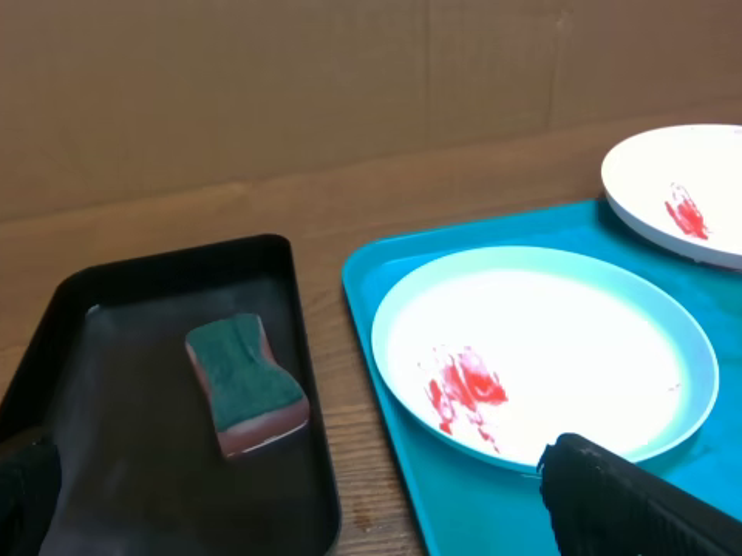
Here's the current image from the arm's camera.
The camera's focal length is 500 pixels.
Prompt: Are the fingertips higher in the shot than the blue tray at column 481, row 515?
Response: Yes.

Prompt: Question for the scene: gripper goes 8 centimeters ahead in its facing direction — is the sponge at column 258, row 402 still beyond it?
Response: Yes.

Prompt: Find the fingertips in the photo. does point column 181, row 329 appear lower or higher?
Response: Point column 181, row 329 is higher in the photo.

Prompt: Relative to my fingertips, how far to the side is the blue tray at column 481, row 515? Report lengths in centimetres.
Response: That's 8.6 centimeters right.

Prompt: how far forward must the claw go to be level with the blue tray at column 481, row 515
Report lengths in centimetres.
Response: Roughly 9.5 centimeters ahead of the tips.

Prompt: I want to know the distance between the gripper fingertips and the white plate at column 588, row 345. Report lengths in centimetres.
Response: My estimate: 28.0 centimeters.

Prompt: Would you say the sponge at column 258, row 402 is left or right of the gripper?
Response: It's left for the sponge at column 258, row 402.

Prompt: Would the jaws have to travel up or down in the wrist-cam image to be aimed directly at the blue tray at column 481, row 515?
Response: Looks like down.

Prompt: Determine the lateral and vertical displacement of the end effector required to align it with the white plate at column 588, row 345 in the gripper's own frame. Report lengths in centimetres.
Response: You'd move 17.8 centimeters right and 10.2 centimeters down.

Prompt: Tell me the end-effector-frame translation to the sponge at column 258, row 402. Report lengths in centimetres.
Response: It's 2.5 centimeters left, 11.4 centimeters down and 15.3 centimeters forward in the gripper's frame.

